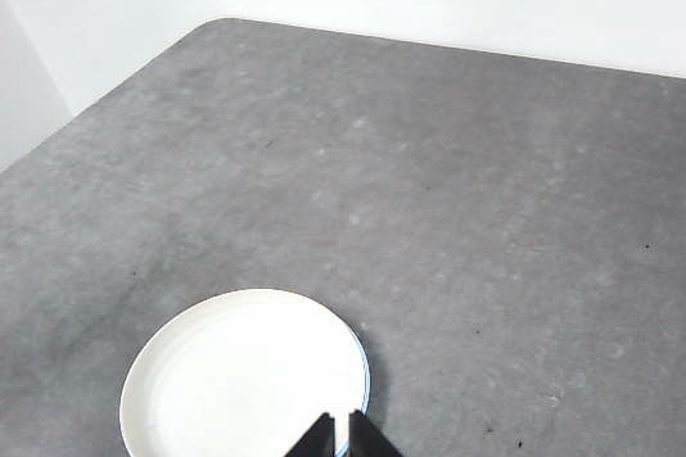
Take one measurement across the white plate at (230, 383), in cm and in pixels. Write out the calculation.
True size ≈ 20.6 cm
Edges: (127, 447), (356, 339)
Apparent size = √((356 - 127)² + (447 - 339)²) = 253 px
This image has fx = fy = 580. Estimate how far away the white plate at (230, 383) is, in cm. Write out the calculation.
Distance = focal length × true size / apparent size = 580 × 20.6 / 253 = 47.2 cm
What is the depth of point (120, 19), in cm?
113.7
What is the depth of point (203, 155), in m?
0.756
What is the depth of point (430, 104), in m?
0.747
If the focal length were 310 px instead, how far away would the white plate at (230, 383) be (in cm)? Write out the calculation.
Distance = focal length × true size / apparent size = 310 × 20.6 / 253 = 25.2 cm
